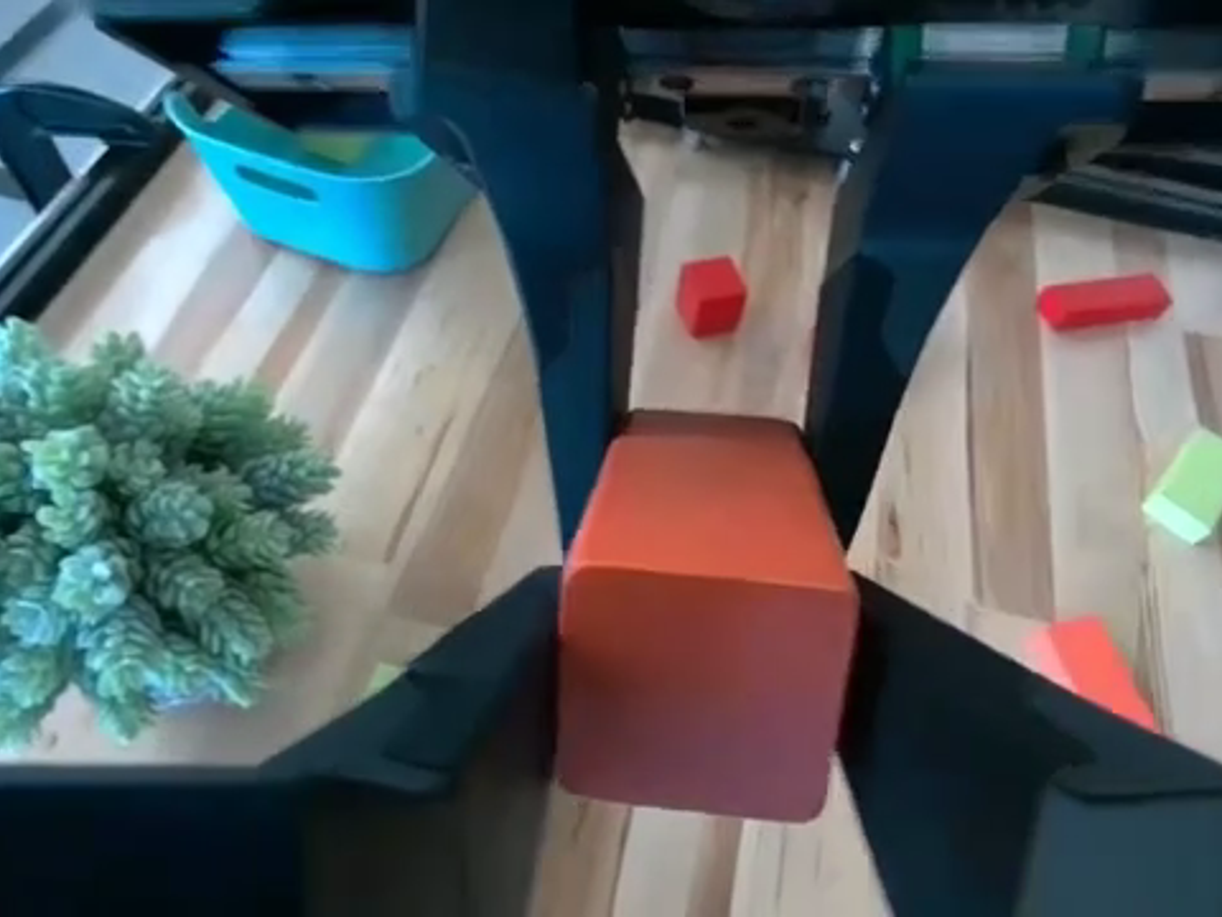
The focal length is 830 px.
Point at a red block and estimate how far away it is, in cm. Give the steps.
Position in the image: (1108, 301)
Edges: (1039, 310), (1168, 294)
Size in pixels = √((1168 - 1039)² + (310 - 294)²) = 130 px
Physical size ≈ 8.1 cm
Distance = focal length × physical size / size in pixels = 830 × 8.1 / 130 = 51.7 cm
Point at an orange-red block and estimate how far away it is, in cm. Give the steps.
Position in the image: (706, 587)
Edges: (564, 596), (853, 629)
Size in pixels = √((853 - 564)² + (629 - 596)²) = 291 px
Physical size ≈ 2.9 cm
Distance = focal length × physical size / size in pixels = 830 × 2.9 / 291 = 8.3 cm
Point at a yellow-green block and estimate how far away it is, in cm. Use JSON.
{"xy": [1192, 495], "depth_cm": 42.0}
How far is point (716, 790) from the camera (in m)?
0.089
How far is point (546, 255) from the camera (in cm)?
11.8
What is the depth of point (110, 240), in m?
0.468
